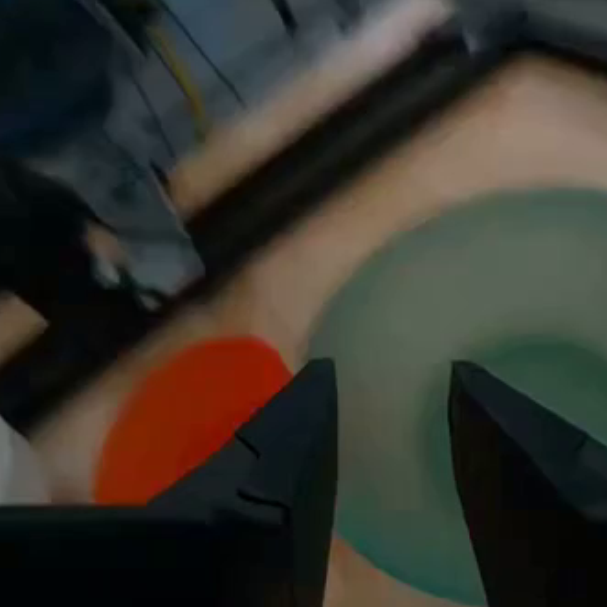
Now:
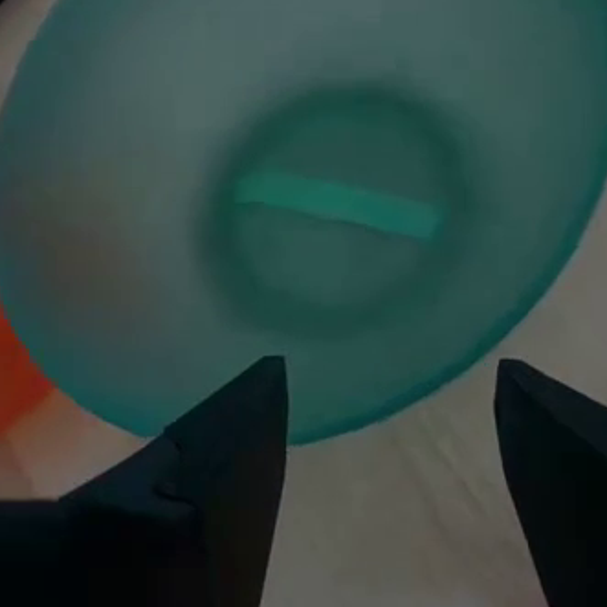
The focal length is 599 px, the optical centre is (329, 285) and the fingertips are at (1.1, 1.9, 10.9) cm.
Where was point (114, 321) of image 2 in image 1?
[359, 492]
